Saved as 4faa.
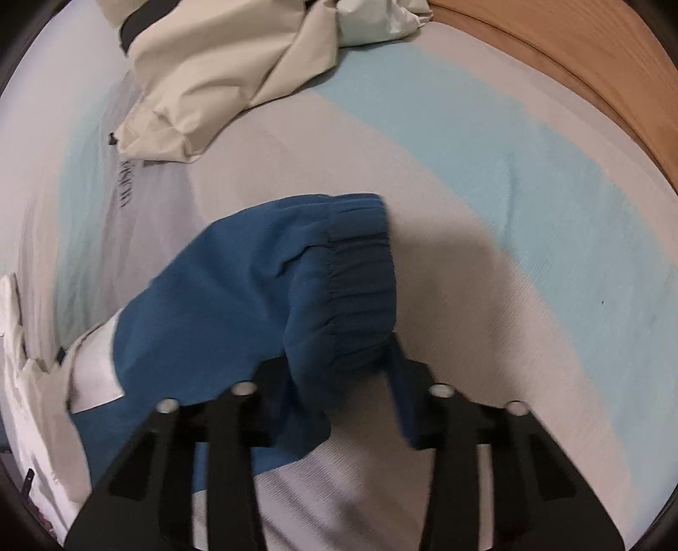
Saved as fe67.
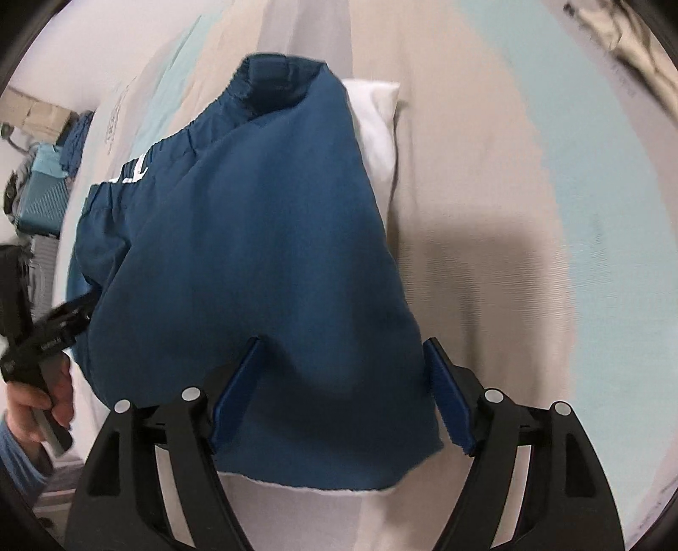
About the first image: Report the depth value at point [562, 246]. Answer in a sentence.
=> The estimated depth of point [562, 246] from the camera is 11.4 centimeters.
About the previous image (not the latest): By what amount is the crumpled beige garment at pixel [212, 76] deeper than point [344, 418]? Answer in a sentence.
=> The crumpled beige garment at pixel [212, 76] is more remote from the camera than point [344, 418] by 7.2 centimeters.
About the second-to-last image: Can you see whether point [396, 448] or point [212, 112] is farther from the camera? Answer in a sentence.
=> Of point [396, 448] and point [212, 112], the one sitting further away is point [212, 112].
